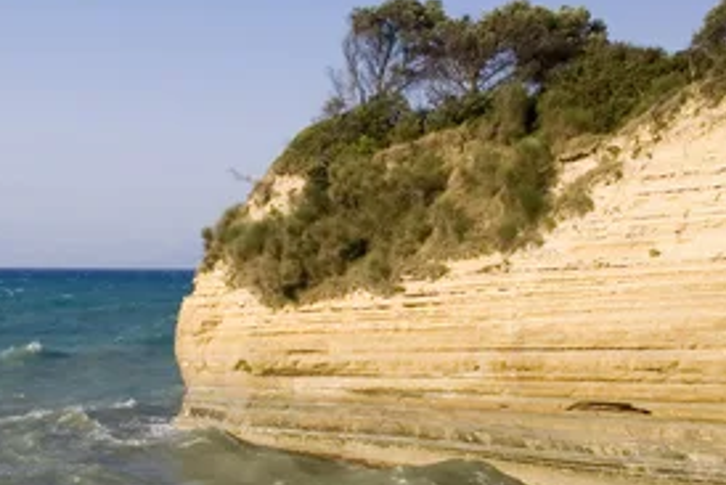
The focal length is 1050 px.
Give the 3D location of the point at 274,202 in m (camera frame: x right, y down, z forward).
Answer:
(-2.38, -1.06, 27.80)

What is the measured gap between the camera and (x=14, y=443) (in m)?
23.9

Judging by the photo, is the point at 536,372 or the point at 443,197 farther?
the point at 443,197

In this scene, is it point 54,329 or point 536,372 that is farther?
point 54,329

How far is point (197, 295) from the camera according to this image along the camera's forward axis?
90.5ft

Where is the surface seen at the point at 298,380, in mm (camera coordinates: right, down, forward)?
(-1515, 3165, 24116)

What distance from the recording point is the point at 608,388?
1920 centimetres

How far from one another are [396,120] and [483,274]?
7889 millimetres

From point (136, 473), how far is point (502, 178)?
982cm

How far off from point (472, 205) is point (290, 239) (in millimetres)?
4647

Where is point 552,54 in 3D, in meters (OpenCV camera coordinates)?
(4.89, -4.93, 28.30)

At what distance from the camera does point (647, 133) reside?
21.5 meters

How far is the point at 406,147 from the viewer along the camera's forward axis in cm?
2641

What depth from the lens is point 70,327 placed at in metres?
64.9

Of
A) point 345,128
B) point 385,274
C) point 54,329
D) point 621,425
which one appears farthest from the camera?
point 54,329

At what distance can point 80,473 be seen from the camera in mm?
20575

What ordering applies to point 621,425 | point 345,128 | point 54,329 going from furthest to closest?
point 54,329
point 345,128
point 621,425

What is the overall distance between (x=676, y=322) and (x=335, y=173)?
33.8ft

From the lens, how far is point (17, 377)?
38406 millimetres

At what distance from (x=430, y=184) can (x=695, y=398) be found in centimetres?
862

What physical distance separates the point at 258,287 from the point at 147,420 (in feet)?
19.4

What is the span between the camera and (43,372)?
4023 cm

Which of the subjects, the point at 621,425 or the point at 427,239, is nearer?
the point at 621,425
